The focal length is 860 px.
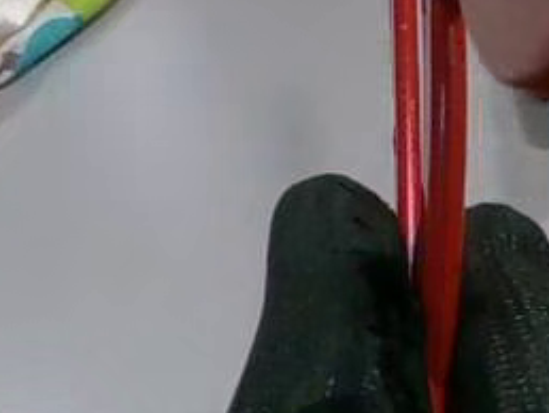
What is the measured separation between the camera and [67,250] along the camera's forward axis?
1.017 ft

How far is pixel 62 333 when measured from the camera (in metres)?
0.275

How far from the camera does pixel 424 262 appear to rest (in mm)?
76

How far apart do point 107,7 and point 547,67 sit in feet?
1.576

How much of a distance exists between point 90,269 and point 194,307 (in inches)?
1.78

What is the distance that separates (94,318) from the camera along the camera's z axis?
279mm

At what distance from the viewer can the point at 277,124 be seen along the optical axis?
1.215ft

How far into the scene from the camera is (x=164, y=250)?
30.6 centimetres

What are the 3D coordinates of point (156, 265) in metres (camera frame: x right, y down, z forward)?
(-0.040, 0.020, 0.298)

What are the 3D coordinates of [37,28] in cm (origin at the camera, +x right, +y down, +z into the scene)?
(-12.7, -9.6, 46.7)

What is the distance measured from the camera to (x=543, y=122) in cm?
34.3

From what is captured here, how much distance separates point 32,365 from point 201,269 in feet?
0.202

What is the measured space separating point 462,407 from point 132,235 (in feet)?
0.848

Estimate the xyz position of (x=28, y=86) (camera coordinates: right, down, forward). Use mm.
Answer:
(-119, -59, 421)

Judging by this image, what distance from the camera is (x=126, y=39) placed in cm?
46.5

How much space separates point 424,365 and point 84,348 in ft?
0.704

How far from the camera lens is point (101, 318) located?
0.279m
